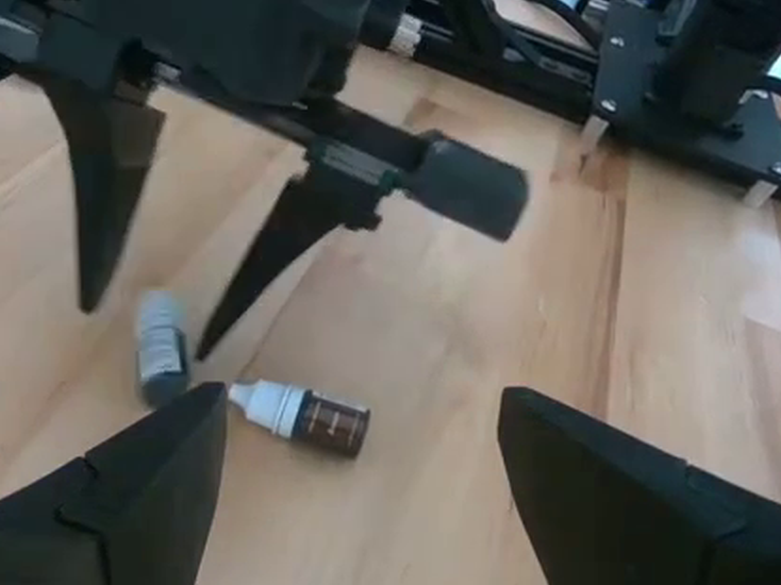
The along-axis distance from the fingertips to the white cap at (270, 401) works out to 8.8 cm.
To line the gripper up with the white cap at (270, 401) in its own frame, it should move 2.7 cm left and 4.9 cm down.
